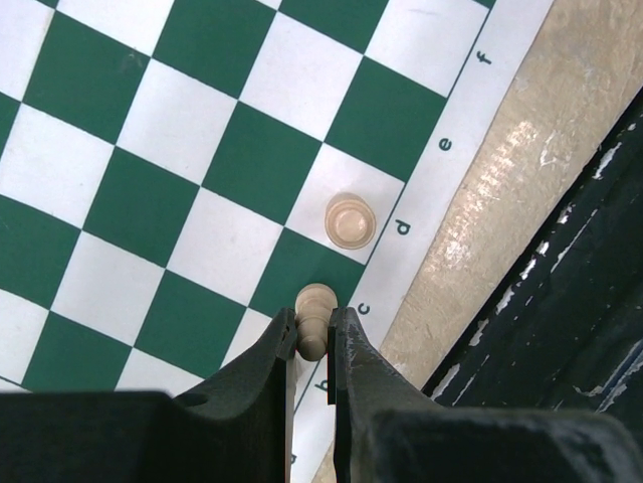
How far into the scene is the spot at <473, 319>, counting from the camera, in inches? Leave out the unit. 7.1
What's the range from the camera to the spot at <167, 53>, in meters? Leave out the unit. 0.169
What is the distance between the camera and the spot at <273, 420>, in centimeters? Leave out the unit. 8.0
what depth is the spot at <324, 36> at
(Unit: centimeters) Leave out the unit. 16.6
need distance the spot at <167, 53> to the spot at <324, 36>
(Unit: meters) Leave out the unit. 0.061
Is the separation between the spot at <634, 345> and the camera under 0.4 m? yes
